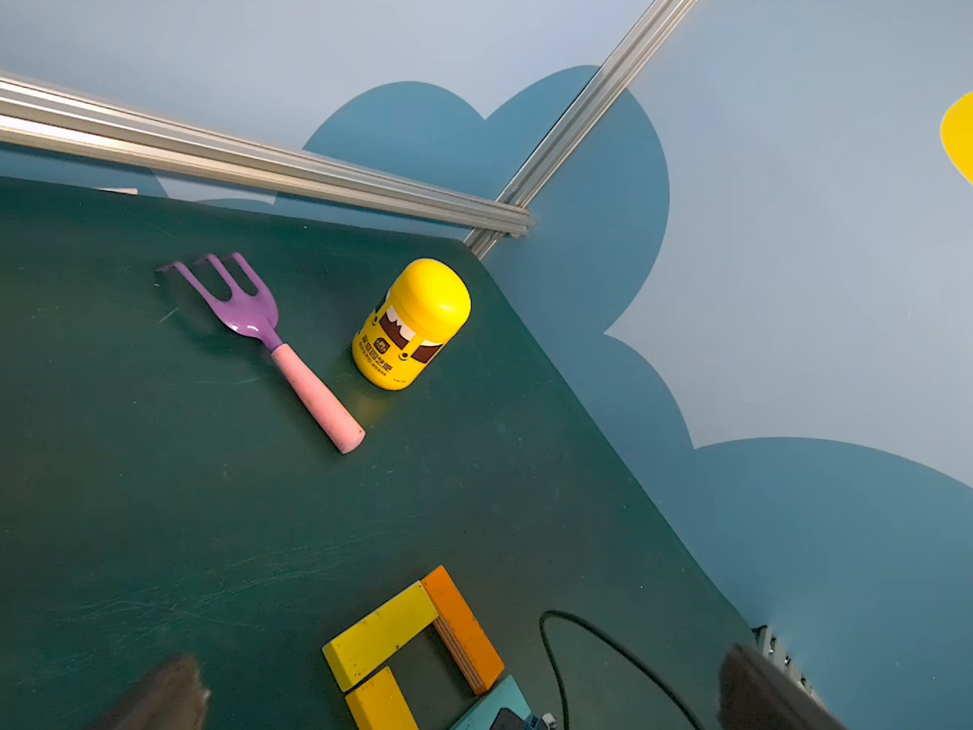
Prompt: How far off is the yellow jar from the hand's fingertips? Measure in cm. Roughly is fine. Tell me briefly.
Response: roughly 36 centimetres

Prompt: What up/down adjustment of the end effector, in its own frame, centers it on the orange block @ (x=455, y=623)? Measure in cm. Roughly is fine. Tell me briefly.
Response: It's 25 centimetres down in the gripper's frame.

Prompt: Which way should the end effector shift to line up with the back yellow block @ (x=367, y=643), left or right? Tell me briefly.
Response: Left!

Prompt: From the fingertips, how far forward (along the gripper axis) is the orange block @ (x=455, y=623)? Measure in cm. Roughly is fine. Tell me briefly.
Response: The orange block @ (x=455, y=623): 20 centimetres.

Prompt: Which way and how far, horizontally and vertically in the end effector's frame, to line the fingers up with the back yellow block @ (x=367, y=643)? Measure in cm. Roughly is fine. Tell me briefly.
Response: The gripper should go 6 centimetres left and 22 centimetres down.

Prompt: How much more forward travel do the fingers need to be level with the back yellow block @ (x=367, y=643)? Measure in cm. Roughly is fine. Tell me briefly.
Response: Roughly 16 centimetres.

